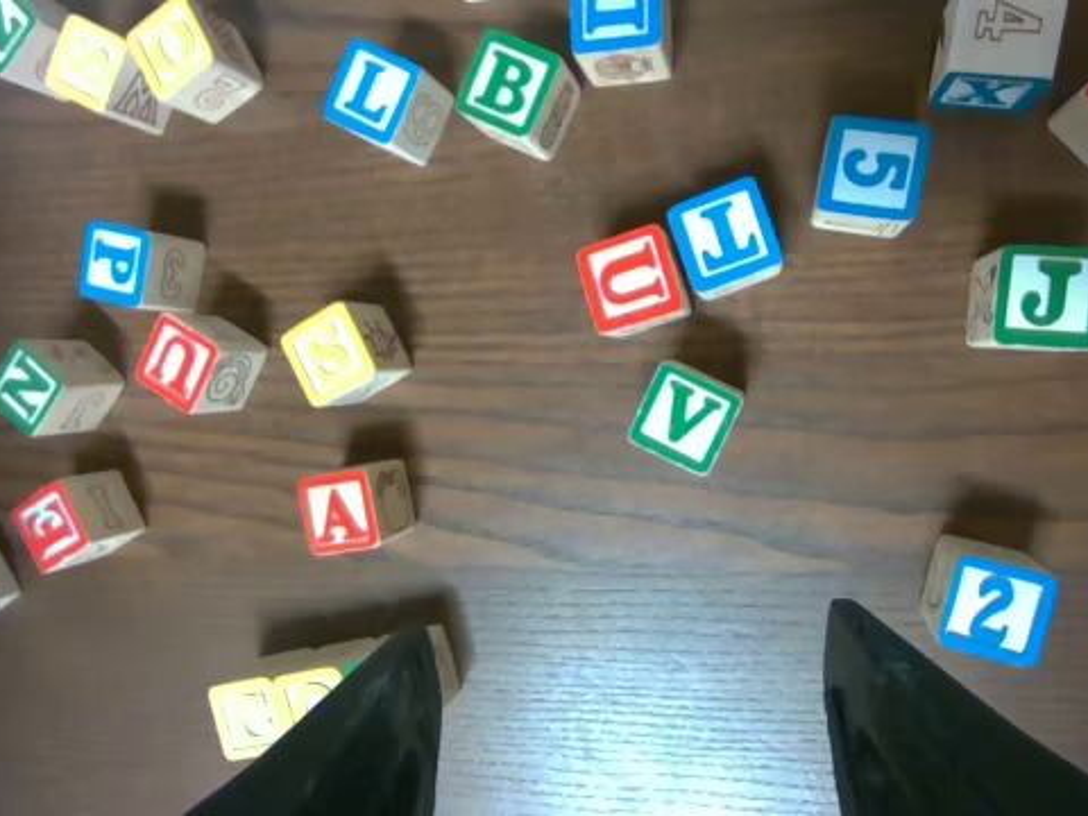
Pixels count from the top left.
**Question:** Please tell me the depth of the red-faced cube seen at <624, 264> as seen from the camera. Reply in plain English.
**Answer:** The red-faced cube seen at <624, 264> appears at a camera distance of 0.244 m.

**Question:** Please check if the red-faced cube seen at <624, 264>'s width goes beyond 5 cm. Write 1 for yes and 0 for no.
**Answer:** 0

